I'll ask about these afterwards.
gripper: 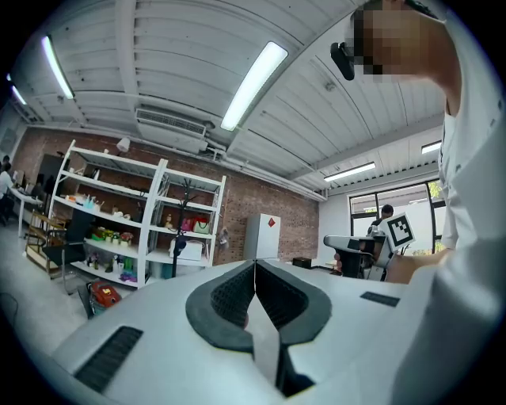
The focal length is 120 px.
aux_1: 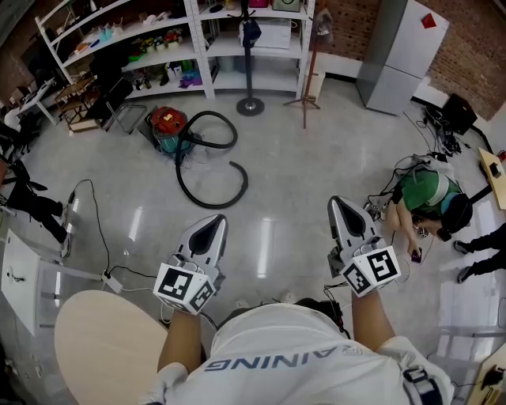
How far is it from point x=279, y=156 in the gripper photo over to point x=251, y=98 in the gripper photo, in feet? 5.9 ft
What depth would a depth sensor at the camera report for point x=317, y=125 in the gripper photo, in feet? 5.6 ft
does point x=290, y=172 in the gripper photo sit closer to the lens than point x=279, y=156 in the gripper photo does No
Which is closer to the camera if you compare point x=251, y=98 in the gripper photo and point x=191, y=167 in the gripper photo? Point x=251, y=98 in the gripper photo
